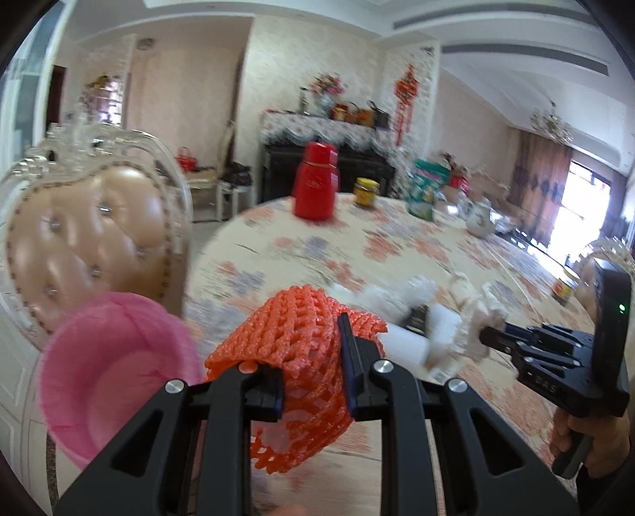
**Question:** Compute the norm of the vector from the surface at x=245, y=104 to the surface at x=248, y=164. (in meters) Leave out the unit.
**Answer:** 0.718

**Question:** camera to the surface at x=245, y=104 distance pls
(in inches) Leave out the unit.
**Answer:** 87.2

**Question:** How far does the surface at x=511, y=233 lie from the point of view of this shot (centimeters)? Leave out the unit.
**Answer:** 360.9

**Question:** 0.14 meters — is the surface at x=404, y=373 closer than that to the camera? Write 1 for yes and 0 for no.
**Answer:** 1

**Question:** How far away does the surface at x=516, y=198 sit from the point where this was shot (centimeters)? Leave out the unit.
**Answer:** 396.4

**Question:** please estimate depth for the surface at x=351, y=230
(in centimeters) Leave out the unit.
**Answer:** 72.5

